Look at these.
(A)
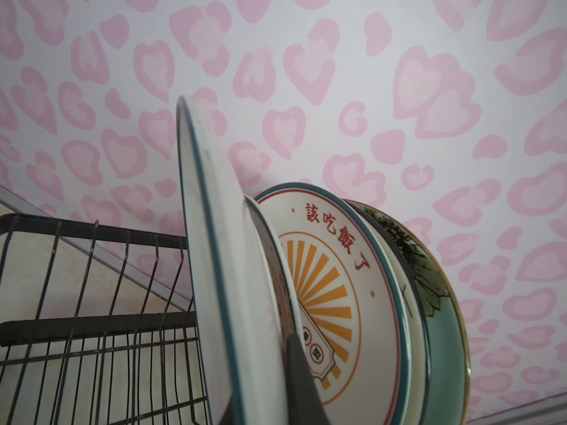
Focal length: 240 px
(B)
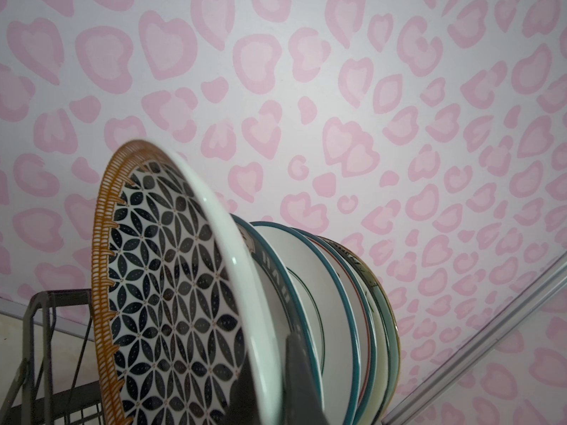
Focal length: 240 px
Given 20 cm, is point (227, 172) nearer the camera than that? No.
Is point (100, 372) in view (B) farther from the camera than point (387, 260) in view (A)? Yes.
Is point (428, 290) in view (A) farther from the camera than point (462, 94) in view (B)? No.
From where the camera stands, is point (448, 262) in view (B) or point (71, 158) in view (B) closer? point (71, 158) in view (B)
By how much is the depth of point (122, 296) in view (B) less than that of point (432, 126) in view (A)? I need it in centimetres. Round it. 12
